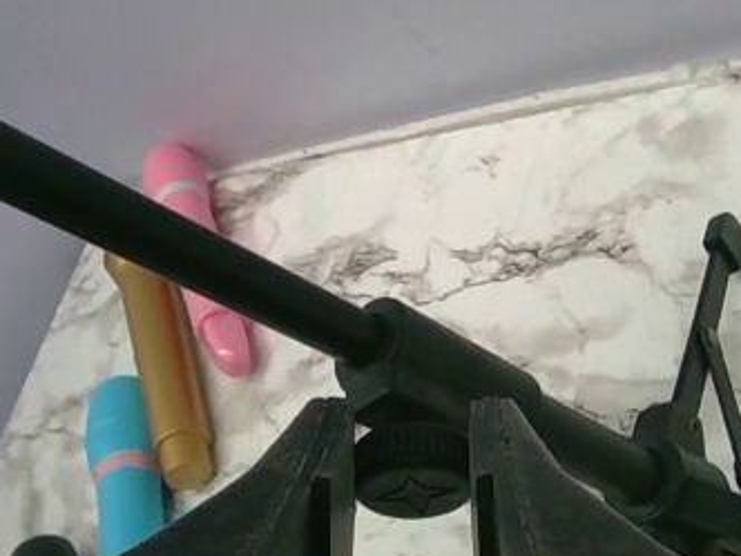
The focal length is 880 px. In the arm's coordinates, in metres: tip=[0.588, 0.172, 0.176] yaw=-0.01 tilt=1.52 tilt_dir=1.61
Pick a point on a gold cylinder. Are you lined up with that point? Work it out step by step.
Gold cylinder: pixel (166, 356)
Going straight down, the gripper lands at: (416, 422)
Offset right in the picture ≈ -0.317 m
Offset up in the picture ≈ 0.209 m
Picture right, in the arm's axes = (cos(yaw), sin(yaw)) = (cos(-0.01), sin(-0.01)) = (1.000, -0.010)
Picture up, in the arm's axes = (-sin(yaw), cos(yaw)) = (0.010, 1.000)
Move = offset right * picture right + offset up * picture up = -0.317 * (1.000, -0.010) + 0.209 * (0.010, 1.000) = (-0.315, 0.212) m
New position = tip + move = (0.588, 0.172) + (-0.315, 0.212) = (0.273, 0.384) m
Length of the move = sqrt((-0.315)^2 + 0.212^2) = 0.380 m
Lined up (within 0.02 m)? 0.380 >= 0.02, so no
